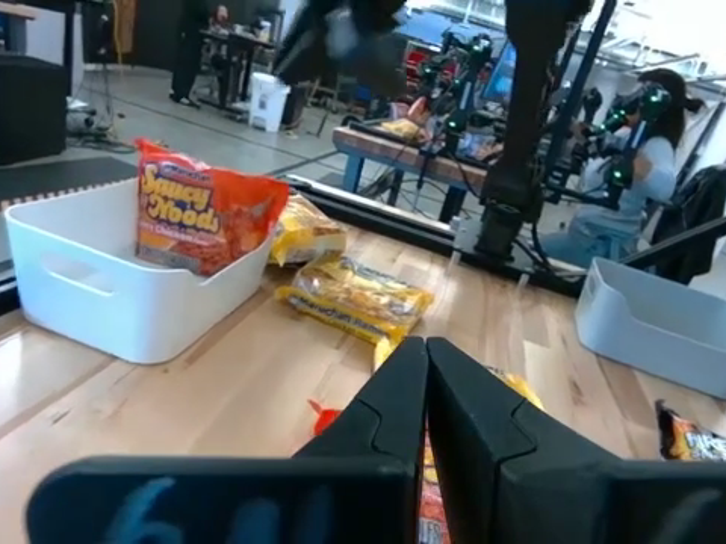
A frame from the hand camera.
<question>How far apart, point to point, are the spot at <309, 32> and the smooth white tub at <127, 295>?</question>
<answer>Best guess: 22.8 centimetres.</answer>
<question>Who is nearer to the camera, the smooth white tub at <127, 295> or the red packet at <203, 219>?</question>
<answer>That's the smooth white tub.</answer>
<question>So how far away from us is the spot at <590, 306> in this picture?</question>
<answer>I'd say 58.5 centimetres.</answer>
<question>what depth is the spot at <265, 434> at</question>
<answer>Somewhere near 32.4 centimetres.</answer>
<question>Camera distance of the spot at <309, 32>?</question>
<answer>I'd estimate 36.5 centimetres.</answer>
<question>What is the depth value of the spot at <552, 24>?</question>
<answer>Close to 49.7 centimetres.</answer>
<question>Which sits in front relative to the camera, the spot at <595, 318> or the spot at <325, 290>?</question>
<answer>Going with the spot at <325, 290>.</answer>
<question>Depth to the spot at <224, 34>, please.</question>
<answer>It's 548.5 centimetres away.</answer>
